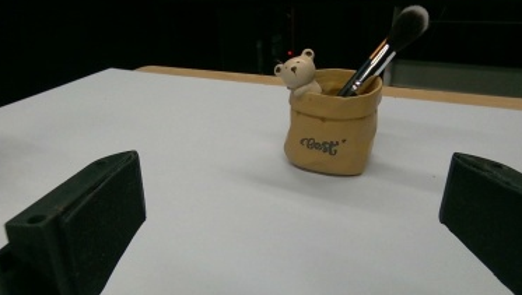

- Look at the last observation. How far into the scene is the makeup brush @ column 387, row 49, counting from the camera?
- around 25.2 cm
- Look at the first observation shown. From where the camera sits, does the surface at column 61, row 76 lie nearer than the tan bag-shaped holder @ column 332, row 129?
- no
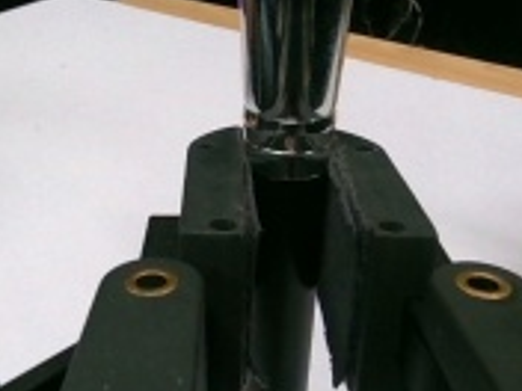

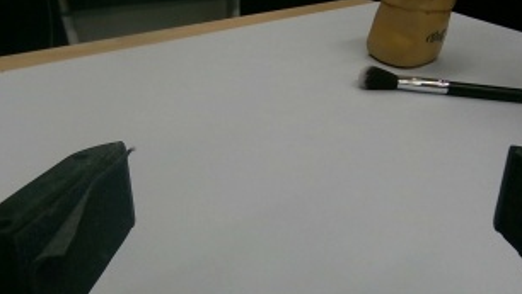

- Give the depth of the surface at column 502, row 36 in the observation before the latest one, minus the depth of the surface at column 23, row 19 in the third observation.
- 28.2 cm
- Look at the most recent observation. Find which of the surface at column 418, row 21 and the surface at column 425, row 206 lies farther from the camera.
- the surface at column 418, row 21
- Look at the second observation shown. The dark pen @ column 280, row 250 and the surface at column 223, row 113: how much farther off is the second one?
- around 30.5 cm
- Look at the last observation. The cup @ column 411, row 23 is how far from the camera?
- around 34.5 cm
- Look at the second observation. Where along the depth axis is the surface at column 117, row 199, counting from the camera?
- around 32.4 cm
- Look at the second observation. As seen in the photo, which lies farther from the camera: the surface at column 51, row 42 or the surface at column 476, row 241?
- the surface at column 51, row 42
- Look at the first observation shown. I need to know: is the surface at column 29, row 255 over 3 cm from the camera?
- yes
